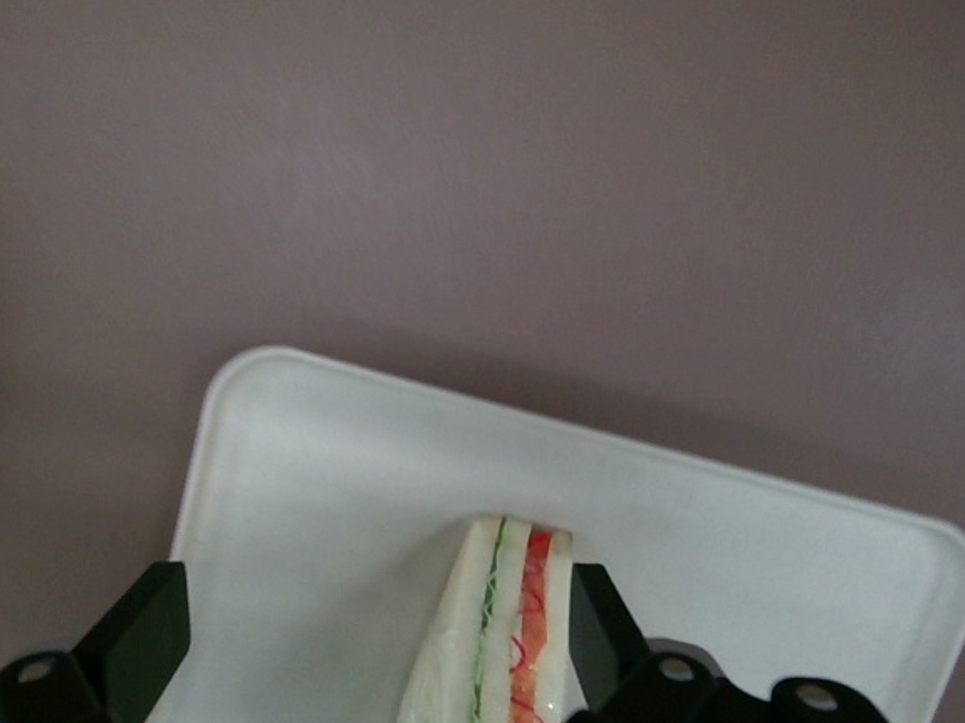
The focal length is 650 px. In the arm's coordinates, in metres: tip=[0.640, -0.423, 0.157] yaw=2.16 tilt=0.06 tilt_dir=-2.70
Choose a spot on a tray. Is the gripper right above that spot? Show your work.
Tray: at (329, 458)
Going straight down, the gripper lands at: (402, 444)
Offset right in the image ≈ -0.034 m
Offset up in the image ≈ -0.006 m
Image right, in the arm's axes = (cos(yaw), sin(yaw)) = (cos(2.16), sin(2.16)) = (-0.556, 0.831)
Image up, in the arm's axes = (-sin(yaw), cos(yaw)) = (-0.831, -0.556)
Move = offset right × image right + offset up × image up = -0.034 × (-0.556, 0.831) + (-0.006) × (-0.831, -0.556) = (0.024, -0.025) m
Target = tip + move = (0.640, -0.423) + (0.024, -0.025) = (0.664, -0.448) m
Length of the move = √(0.024² + (-0.025)²) = 0.035 m
Lined up (within 0.02 m)? 0.035 ≥ 0.02, so no
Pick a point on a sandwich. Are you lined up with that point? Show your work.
Sandwich: at (502, 643)
Going straight down, the gripper lands at: (402, 444)
Offset right in the image ≈ 0.042 m
Offset up in the image ≈ -0.072 m
Image right, in the arm's axes = (cos(yaw), sin(yaw)) = (cos(2.16), sin(2.16)) = (-0.556, 0.831)
Image up, in the arm's axes = (-sin(yaw), cos(yaw)) = (-0.831, -0.556)
Move = offset right × image right + offset up × image up = 0.042 × (-0.556, 0.831) + (-0.072) × (-0.831, -0.556) = (0.036, 0.075) m
Target = tip + move = (0.640, -0.423) + (0.036, 0.075) = (0.676, -0.348) m
Length of the move = √(0.036² + 0.075²) = 0.083 m
Lined up (within 0.02 m)? 0.083 ≥ 0.02, so no
